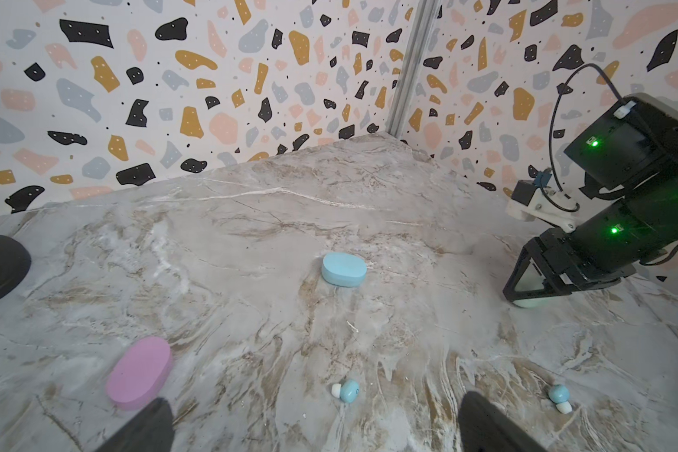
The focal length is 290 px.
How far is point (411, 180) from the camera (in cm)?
62.7
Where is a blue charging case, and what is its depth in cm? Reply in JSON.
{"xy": [343, 267], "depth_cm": 38.1}
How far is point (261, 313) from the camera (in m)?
0.345
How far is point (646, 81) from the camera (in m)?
0.463
